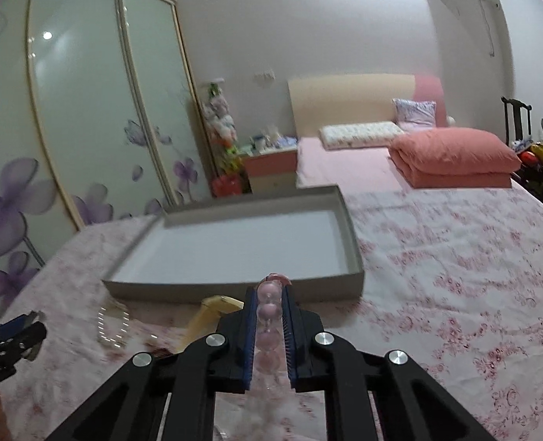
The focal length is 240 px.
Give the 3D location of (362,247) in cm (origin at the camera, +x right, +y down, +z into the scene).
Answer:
(11.1, 3.2, 27.7)

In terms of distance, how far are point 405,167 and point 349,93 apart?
1.03 m

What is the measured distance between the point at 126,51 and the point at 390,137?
1.93 m

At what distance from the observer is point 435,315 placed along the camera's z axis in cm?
16.9

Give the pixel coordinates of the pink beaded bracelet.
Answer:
(269, 315)

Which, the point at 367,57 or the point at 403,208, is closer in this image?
the point at 403,208

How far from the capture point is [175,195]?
1.66 m

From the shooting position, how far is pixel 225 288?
0.22 metres

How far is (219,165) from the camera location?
2308 millimetres

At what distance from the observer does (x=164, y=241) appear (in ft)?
1.25

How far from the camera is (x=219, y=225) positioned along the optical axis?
1.276 feet

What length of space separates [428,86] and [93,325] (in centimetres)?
253.0

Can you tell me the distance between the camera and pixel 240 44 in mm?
1728

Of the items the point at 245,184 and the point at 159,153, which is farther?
the point at 245,184

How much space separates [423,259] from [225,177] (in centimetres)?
198.8

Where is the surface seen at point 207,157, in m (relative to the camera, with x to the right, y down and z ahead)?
(-0.621, -0.627, 2.253)

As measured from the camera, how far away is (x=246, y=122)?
210.2cm

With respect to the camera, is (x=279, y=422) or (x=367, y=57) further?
(x=367, y=57)
